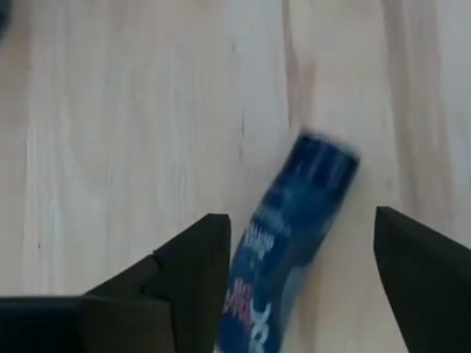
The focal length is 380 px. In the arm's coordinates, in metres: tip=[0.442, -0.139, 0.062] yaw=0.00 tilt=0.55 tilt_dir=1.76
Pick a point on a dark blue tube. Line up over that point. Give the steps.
Dark blue tube: at (286, 246)
Spot straight below the gripper: (303, 222)
Offset right in the image ≈ -0.007 m
Offset up in the image ≈ -0.009 m
Image right, in the arm's axes = (cos(yaw), sin(yaw)) = (cos(0.00), sin(0.00)) = (1.000, 0.000)
Image up, in the arm's axes = (-sin(yaw), cos(yaw)) = (0.000, 1.000)
Move = offset right · image right + offset up · image up = -0.007 · (1.000, 0.000) + (-0.009) · (0.000, 1.000) = (-0.007, -0.009) m
Goal = tip + move = (0.442, -0.139) + (-0.007, -0.009) = (0.435, -0.148) m
Length of the move = √((-0.007)² + (-0.009)²) = 0.011 m
Lined up already (within 0.02 m)? 0.011 < 0.02, so yes
